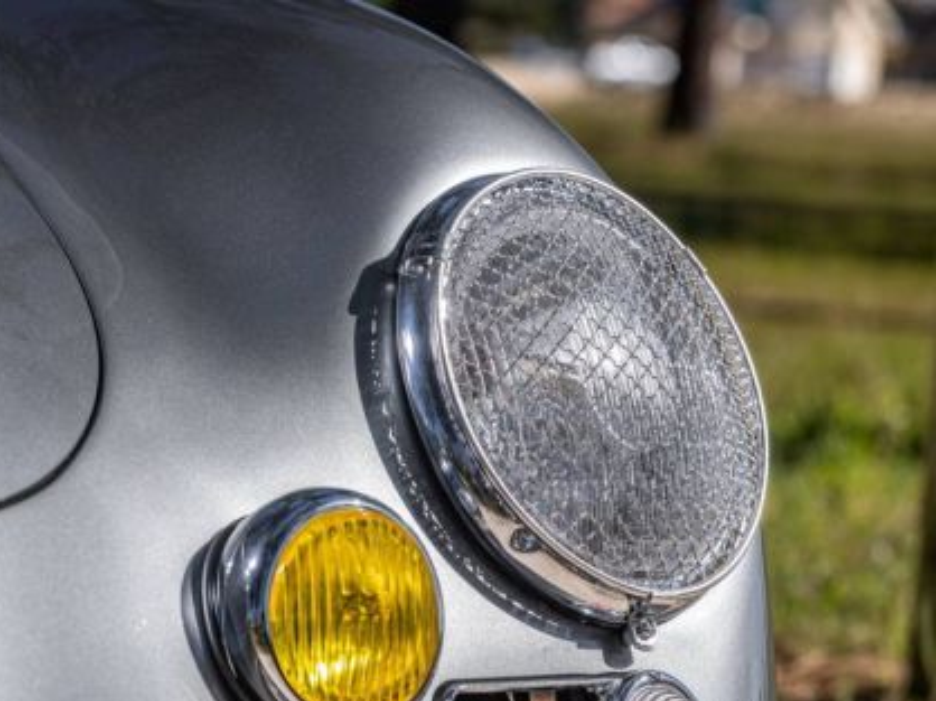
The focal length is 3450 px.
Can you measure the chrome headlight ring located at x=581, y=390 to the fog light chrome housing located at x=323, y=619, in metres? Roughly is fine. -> Straight line: 0.18 m.
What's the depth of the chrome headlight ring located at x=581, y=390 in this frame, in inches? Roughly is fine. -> 61 in from the camera.
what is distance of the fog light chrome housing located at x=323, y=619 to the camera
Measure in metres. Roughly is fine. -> I'd say 1.45 m.
